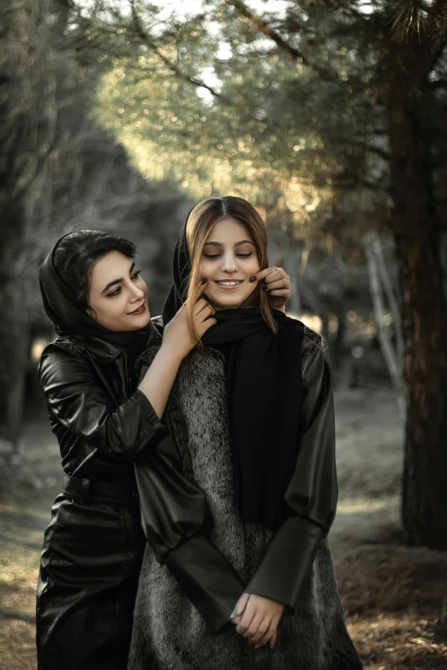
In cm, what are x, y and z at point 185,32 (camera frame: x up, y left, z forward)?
(160, 20, 357)

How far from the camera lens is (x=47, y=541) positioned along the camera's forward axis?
7.06ft

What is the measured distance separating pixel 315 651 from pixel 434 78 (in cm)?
314

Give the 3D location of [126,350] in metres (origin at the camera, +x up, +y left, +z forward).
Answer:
(-0.05, 0.30, 2.11)

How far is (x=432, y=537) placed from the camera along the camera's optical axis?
4570 millimetres

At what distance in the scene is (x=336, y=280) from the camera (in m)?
14.7

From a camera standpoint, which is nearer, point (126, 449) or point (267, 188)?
point (126, 449)

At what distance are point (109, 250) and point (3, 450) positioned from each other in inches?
306

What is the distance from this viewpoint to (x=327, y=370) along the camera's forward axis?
190 cm

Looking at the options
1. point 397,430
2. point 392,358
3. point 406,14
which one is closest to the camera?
point 406,14

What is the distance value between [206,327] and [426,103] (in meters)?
3.30

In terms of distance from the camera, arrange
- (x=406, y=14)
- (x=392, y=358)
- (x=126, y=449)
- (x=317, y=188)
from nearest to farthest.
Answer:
(x=126, y=449), (x=406, y=14), (x=317, y=188), (x=392, y=358)

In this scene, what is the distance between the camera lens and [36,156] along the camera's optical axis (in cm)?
874

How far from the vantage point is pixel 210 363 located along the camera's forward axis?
1892 millimetres

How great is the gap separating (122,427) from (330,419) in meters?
0.56

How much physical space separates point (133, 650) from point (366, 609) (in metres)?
2.29

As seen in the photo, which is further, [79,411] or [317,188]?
[317,188]

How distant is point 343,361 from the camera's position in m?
17.5

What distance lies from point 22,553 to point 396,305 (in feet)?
15.3

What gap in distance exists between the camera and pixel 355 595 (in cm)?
393

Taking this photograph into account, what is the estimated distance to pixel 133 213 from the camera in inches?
554

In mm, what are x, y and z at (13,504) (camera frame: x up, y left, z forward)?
(-1816, 2251, 7242)

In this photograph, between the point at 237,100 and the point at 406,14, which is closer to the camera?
the point at 406,14
